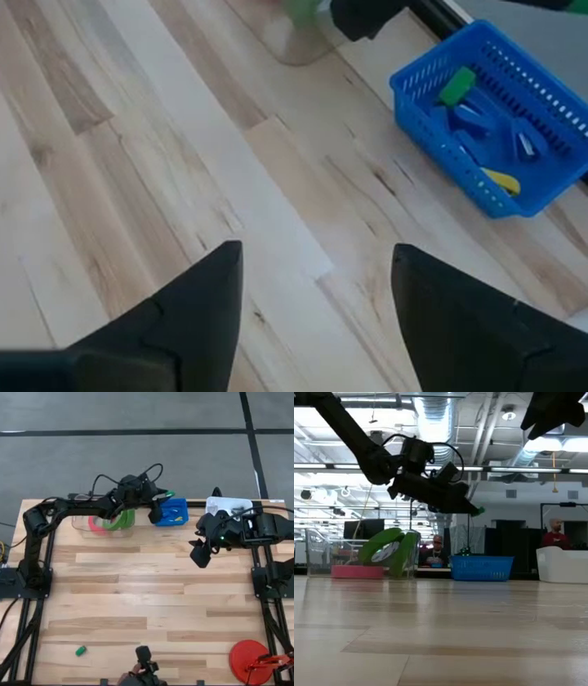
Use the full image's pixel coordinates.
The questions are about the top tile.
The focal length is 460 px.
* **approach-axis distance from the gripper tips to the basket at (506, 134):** 30.2 cm.
